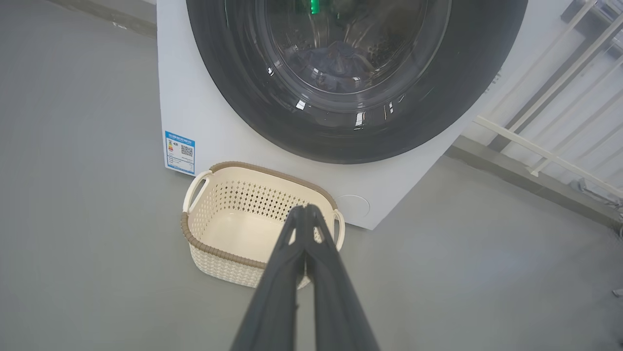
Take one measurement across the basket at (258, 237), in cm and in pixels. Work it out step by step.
Actual size ≈ 23.6 cm
Edge pixels: (246, 285), (277, 172)
Apparent size = √((277 - 246)² + (285 - 172)²) = 117 px
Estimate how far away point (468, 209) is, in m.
1.002
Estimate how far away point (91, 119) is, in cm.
60.8
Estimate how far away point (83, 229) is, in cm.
43.2
